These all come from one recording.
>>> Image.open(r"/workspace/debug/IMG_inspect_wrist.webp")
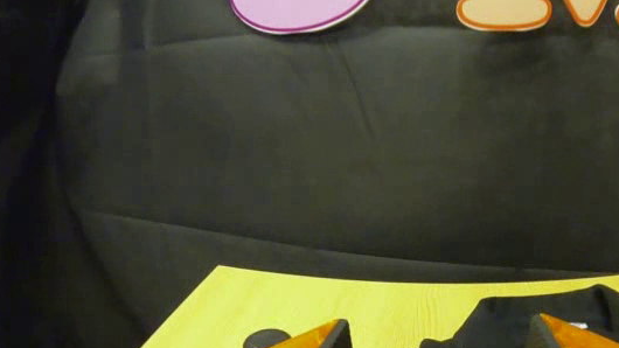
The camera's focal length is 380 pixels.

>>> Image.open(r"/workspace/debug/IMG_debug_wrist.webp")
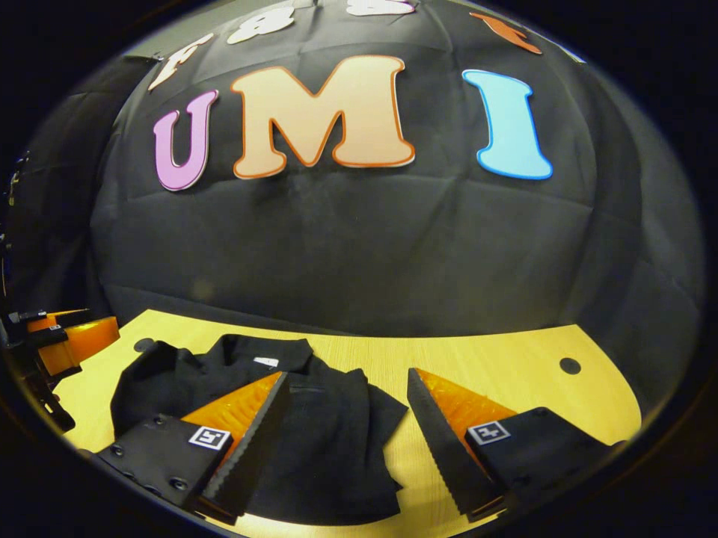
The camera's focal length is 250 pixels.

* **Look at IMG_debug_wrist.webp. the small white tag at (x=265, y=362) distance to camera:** 12.3 inches.
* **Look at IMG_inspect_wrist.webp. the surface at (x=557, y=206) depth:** 14.0 inches.
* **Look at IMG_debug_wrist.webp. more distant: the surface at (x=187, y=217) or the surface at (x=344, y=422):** The surface at (x=187, y=217).
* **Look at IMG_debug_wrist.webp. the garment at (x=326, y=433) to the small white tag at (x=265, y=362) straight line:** 6.2 inches.
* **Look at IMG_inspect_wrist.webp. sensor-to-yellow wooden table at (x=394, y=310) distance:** 13.4 inches.
